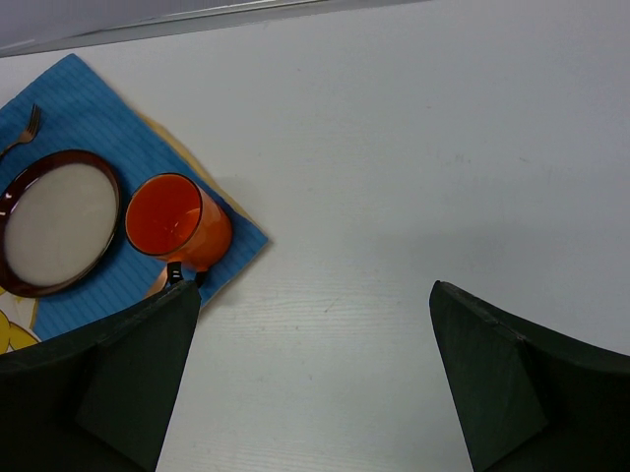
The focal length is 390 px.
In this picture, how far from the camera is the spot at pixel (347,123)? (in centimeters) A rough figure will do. That's 47 centimeters.
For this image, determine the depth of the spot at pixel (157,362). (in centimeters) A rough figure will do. 11 centimeters or so.
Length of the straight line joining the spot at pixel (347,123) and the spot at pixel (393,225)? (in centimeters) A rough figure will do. I get 14 centimeters.
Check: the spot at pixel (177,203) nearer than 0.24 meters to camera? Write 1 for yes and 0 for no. 0
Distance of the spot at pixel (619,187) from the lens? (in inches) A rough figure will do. Looks like 15 inches.
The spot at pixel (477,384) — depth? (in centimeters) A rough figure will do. I'd say 10 centimeters.
